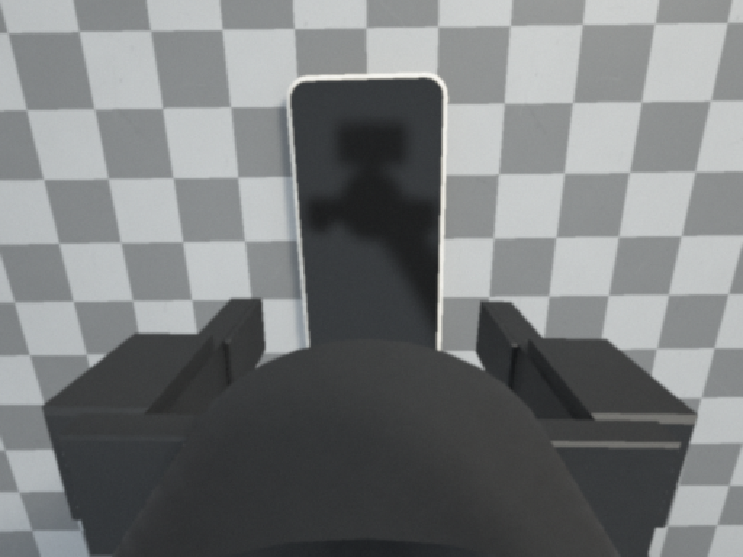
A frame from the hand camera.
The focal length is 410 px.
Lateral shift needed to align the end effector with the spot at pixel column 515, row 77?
Right by 6.7 centimetres

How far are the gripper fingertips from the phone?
Roughly 9.3 centimetres

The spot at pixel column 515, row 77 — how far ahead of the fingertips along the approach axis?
Roughly 9.9 centimetres

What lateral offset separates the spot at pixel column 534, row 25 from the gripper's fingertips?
Right by 7.4 centimetres

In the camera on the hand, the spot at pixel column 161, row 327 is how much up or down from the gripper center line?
Down by 4.5 centimetres

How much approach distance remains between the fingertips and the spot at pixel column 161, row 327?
Roughly 9.8 centimetres

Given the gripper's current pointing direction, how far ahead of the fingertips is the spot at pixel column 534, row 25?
Roughly 9.9 centimetres

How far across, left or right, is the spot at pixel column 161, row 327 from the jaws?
Left by 11.8 centimetres

